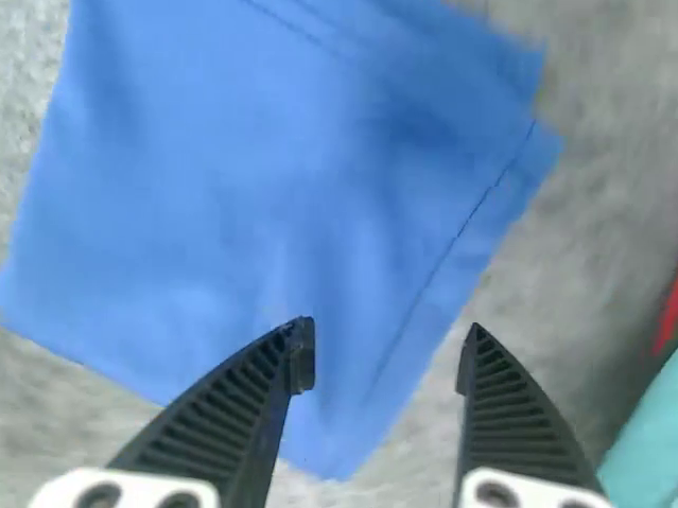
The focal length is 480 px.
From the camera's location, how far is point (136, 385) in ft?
0.694

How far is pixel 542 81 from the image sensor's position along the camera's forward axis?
0.163 meters

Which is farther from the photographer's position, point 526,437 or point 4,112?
point 4,112

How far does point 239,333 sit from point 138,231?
0.057m

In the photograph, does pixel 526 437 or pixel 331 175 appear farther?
pixel 331 175

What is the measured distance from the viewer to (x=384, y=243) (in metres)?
0.184

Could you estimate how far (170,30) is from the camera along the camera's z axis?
0.548 feet

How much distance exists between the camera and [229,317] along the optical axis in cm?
19.8

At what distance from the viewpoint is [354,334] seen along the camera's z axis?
0.646 ft

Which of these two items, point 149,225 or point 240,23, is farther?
point 149,225

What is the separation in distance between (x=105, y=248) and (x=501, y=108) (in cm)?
15.9

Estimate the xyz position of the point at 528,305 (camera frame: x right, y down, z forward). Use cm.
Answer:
(7.5, 2.1, 18.8)

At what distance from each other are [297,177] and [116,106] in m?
0.070

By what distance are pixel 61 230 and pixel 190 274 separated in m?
0.053

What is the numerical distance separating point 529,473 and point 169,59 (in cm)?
16.6

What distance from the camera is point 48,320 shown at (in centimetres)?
20.5

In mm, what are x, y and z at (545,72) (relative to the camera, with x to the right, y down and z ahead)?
(70, -62, 162)

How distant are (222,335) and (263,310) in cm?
2.2

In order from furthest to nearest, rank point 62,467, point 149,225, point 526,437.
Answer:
point 62,467 > point 149,225 > point 526,437

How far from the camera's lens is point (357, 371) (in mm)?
202

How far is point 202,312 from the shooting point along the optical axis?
19.8 centimetres

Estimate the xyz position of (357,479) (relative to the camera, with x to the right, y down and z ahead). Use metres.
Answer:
(0.008, 0.104, 0.220)

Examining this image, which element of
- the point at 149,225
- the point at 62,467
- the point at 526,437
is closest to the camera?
the point at 526,437
